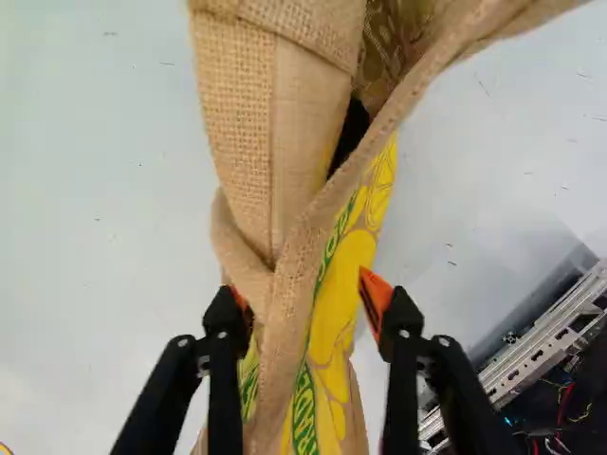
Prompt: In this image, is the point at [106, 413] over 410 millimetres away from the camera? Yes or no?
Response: yes

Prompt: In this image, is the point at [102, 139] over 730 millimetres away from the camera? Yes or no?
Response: no

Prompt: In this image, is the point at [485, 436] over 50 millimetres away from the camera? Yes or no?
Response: yes

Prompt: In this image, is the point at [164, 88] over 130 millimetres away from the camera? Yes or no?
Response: yes

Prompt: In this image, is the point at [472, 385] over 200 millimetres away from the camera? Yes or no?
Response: no

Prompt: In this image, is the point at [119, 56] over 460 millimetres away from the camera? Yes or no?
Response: no

